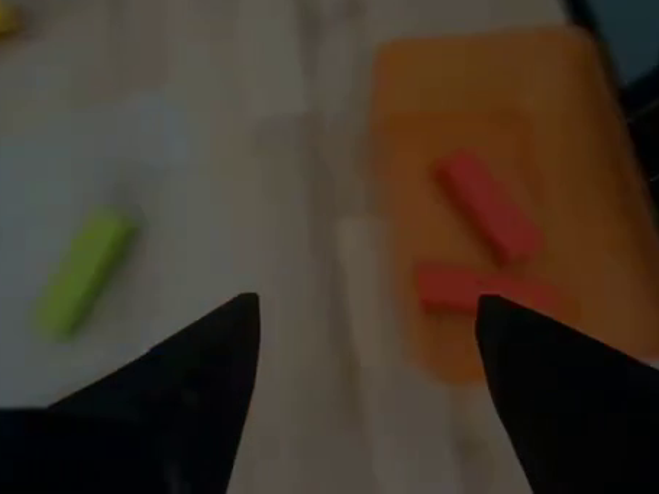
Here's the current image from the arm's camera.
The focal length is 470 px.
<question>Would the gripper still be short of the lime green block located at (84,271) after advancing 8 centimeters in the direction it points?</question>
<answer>yes</answer>
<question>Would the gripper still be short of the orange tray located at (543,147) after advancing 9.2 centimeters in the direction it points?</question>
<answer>yes</answer>
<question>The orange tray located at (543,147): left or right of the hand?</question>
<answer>right</answer>
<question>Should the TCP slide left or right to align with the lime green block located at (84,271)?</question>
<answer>left</answer>
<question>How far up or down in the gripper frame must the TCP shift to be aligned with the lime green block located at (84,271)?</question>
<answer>5.6 centimeters down</answer>
